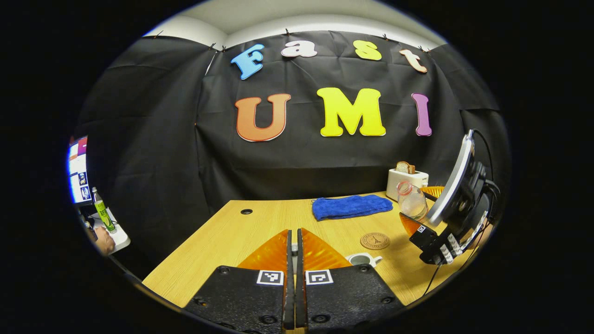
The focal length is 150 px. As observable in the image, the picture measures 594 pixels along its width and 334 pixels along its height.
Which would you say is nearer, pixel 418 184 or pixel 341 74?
pixel 418 184

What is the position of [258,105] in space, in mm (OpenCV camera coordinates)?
(-191, -383, 706)

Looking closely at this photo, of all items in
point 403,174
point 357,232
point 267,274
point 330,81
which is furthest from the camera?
point 330,81

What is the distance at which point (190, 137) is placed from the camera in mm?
649

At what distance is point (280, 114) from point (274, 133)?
0.115m

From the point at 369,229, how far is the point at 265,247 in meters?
0.420

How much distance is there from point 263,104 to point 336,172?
54.5 centimetres

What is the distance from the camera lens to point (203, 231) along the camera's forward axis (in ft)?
1.310

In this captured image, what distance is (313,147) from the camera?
0.682 metres

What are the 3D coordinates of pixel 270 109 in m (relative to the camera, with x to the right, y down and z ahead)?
(-0.123, -0.350, 0.700)

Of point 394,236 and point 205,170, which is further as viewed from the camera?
point 205,170

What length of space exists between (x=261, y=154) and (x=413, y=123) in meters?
0.846

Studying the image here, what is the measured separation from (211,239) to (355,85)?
0.981 metres

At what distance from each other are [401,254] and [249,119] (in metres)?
0.876

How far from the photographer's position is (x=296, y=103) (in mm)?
683

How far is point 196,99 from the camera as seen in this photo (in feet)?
2.131

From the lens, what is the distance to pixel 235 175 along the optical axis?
2.432 feet

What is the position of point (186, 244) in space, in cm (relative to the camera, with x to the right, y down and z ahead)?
(-33.1, 26.0, 30.3)

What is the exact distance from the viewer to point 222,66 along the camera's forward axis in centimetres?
66.0

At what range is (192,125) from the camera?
0.657 metres

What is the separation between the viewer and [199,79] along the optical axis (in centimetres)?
62.0

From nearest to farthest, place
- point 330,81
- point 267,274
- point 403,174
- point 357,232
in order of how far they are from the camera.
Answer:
point 267,274
point 357,232
point 403,174
point 330,81

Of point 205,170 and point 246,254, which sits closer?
point 246,254
